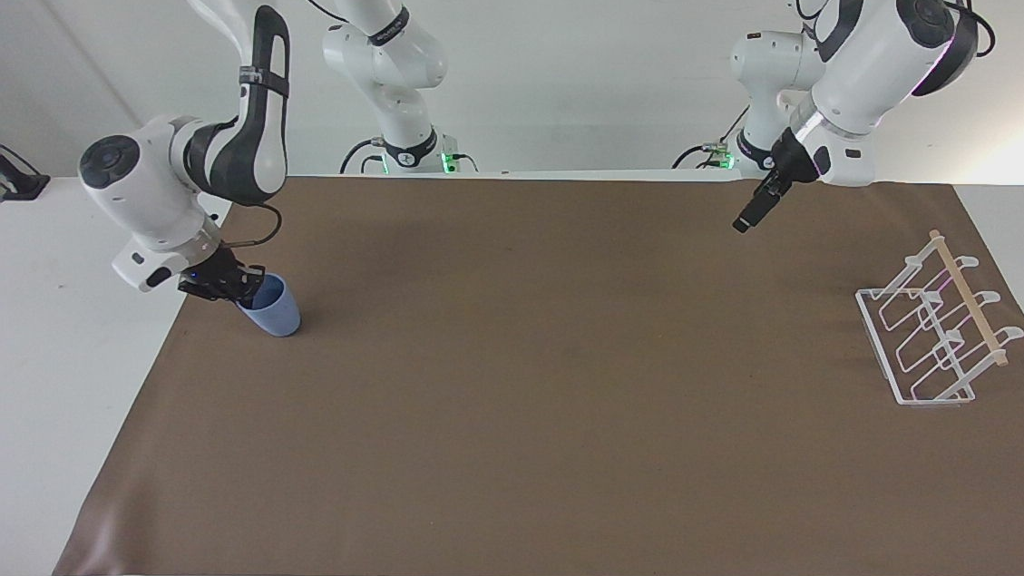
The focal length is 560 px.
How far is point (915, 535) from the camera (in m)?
0.822
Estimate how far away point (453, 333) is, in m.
1.011
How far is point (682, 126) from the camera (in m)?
1.914
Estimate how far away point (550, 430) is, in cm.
90.9
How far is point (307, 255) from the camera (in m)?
1.104
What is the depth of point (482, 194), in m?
1.213
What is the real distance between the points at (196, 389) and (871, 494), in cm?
110.2
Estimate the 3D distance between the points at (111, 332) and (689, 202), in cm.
112.9
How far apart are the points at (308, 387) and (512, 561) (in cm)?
45.0
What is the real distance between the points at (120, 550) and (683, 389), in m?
0.863
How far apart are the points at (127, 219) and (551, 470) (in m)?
0.656
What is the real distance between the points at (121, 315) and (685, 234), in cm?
107.8
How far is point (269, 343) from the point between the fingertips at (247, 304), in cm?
8.1
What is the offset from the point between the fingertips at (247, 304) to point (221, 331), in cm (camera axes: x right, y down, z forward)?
-7.4, 5.0, 4.8
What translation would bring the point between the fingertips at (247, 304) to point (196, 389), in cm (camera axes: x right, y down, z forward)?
-7.6, 14.3, -1.6
